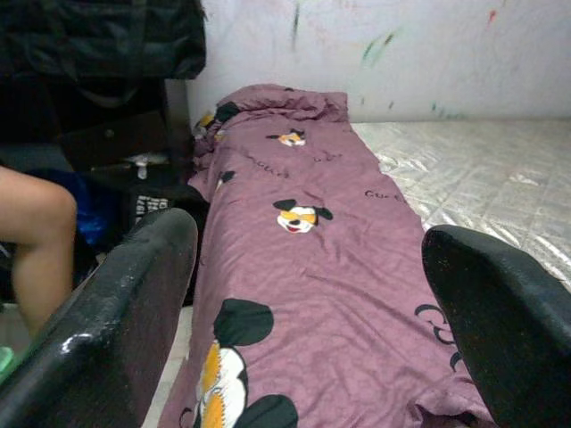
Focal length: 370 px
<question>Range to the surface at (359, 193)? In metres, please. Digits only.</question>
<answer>0.874</answer>
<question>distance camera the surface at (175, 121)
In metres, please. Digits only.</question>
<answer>1.081</answer>
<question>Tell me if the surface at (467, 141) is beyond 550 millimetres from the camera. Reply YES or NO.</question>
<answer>YES</answer>
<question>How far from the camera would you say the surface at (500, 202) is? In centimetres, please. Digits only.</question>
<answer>90.8</answer>
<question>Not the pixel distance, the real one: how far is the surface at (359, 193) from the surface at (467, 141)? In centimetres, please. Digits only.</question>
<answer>66.2</answer>
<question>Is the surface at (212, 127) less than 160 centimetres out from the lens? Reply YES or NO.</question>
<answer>YES</answer>
